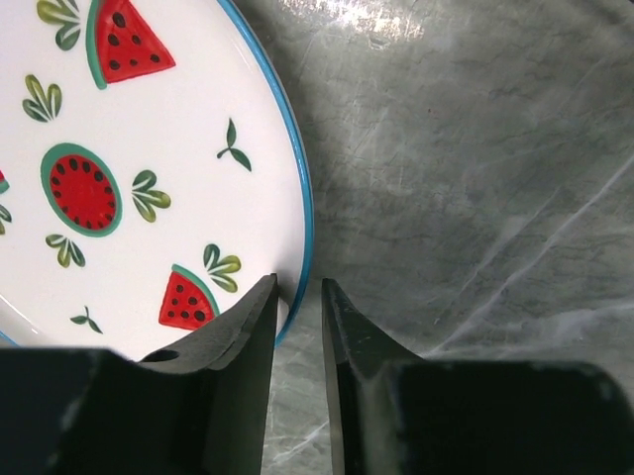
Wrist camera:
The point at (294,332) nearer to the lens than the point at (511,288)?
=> No.
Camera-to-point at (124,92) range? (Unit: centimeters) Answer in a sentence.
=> It's 14.5cm away.
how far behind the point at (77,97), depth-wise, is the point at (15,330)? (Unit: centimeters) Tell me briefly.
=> 7.2cm more distance.
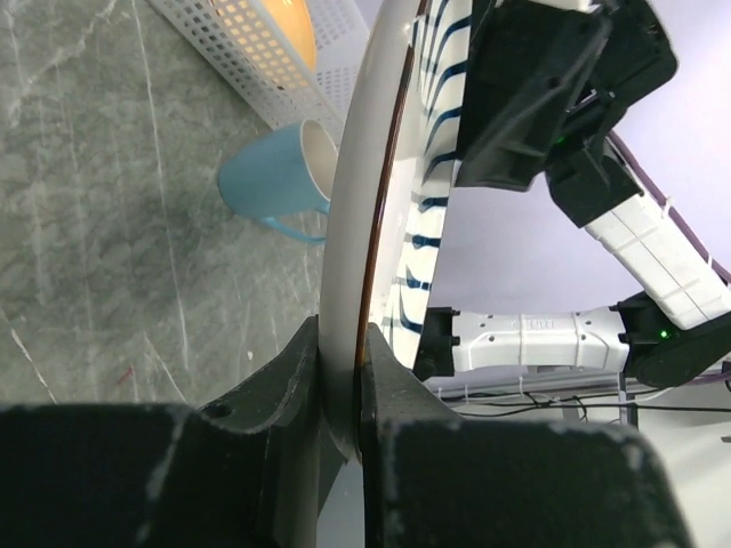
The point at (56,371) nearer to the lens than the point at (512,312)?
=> Yes.
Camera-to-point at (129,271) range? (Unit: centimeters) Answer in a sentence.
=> It's 32.5cm away.
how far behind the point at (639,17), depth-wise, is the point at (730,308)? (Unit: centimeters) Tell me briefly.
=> 13.4cm more distance.
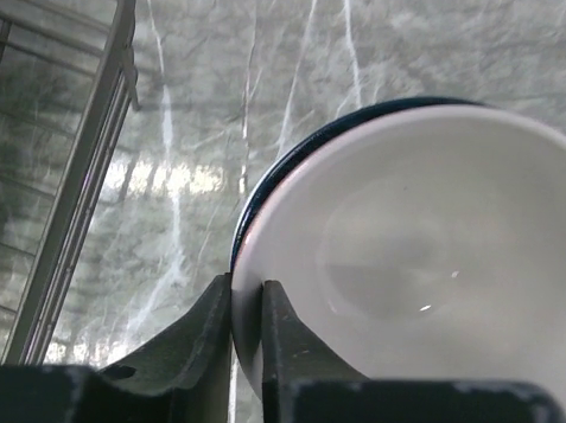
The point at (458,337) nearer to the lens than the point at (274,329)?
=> No.
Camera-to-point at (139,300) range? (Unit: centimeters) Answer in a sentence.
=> It's 24.4cm away.
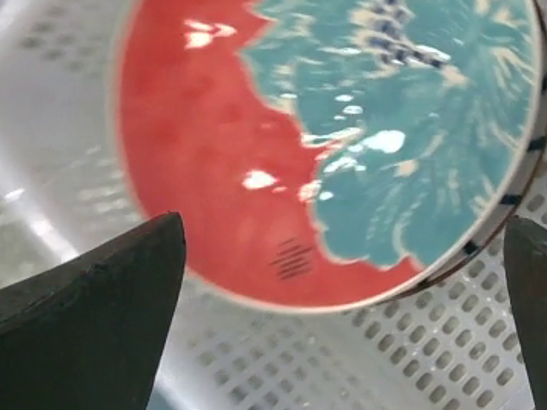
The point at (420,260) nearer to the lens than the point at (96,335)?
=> No.
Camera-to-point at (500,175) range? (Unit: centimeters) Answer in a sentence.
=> It's 23.6cm away.
